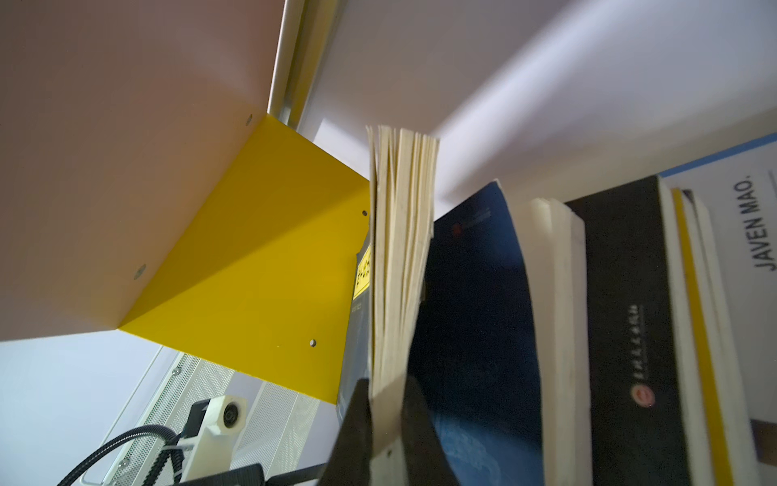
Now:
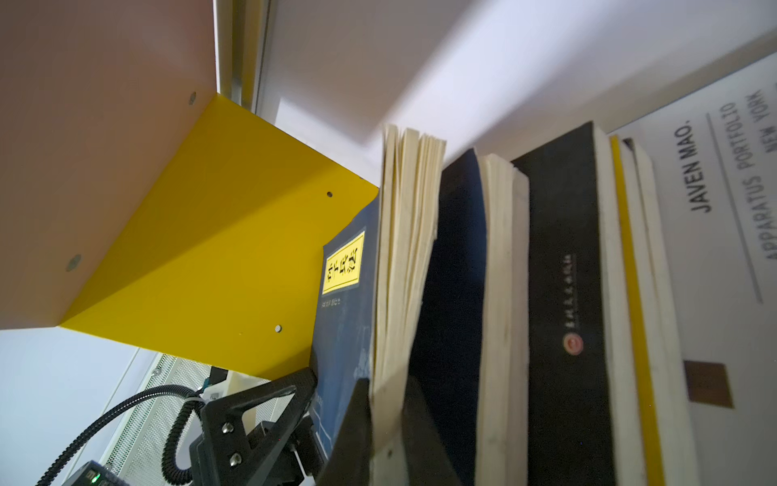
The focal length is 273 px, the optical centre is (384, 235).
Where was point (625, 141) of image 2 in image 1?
[685, 192]
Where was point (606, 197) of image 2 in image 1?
[673, 252]
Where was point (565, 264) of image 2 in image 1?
[631, 314]
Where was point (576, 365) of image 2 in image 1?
[647, 417]
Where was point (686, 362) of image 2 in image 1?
[753, 422]
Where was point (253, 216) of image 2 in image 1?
[293, 232]
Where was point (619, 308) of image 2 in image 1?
[691, 363]
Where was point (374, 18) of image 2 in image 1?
[426, 53]
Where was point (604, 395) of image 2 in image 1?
[680, 452]
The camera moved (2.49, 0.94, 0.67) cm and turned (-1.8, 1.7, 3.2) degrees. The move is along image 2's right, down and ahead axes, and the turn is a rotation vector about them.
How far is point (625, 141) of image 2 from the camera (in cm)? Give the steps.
In image 1: (685, 192)
Lens distortion: small
Without the rotation = (685, 192) rotated by (1.8, -1.7, -3.2) degrees = (666, 169)
Disparity in x = 666 - 625 = 41 px
Pixels from centre = 666 - 384 = 282 px
Depth = (focal length * move right - pixels from centre * move ahead) / disparity = (273 * 2.49 - 282 * 0.67) / 41 = (679.77 - 188.94) / 41 = 490.83 / 41 = 12.0 cm
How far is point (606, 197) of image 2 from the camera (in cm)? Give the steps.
In image 1: (673, 252)
Lens distortion: small
Without the rotation = (673, 252) rotated by (1.8, -1.7, -3.2) degrees = (656, 228)
Disparity in x = 656 - 606 = 50 px
Pixels from centre = 656 - 384 = 272 px
Depth = (focal length * move right - pixels from centre * move ahead) / disparity = (273 * 2.49 - 272 * 0.67) / 50 = (679.77 - 182.24) / 50 = 497.53 / 50 = 10.0 cm
